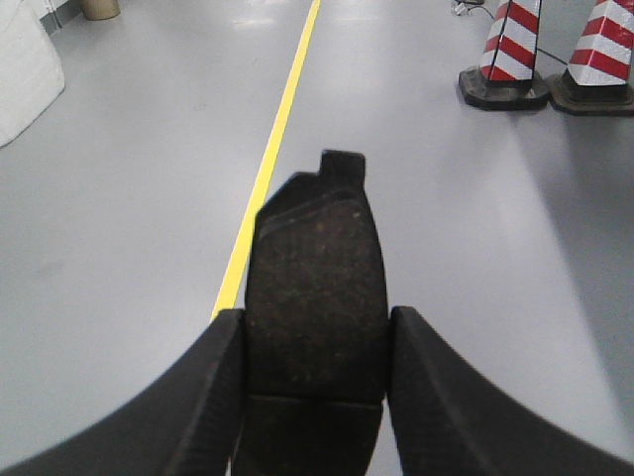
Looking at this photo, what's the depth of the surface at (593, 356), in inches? About 48.4 in.
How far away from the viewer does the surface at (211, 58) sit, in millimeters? Depth: 2804 mm.
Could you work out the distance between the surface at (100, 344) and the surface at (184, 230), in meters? Looks like 0.468 m.
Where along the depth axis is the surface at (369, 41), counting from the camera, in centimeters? About 286.6 cm from the camera.
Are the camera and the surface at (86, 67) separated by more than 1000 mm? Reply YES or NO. YES.
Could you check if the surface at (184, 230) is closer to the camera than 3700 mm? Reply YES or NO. YES.
